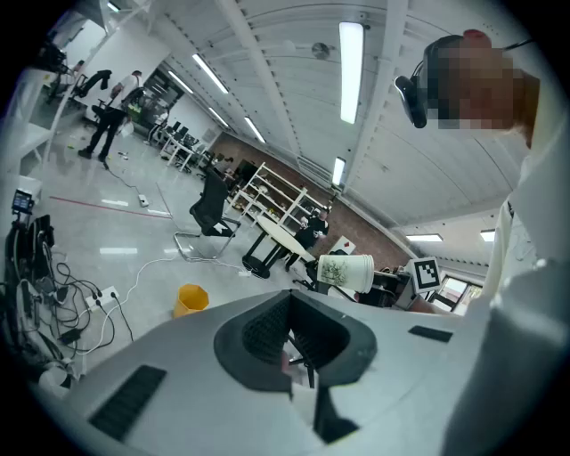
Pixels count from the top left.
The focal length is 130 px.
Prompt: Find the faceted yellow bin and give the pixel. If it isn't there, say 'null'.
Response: <191, 299>

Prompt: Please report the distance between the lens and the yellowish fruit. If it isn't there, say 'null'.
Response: null

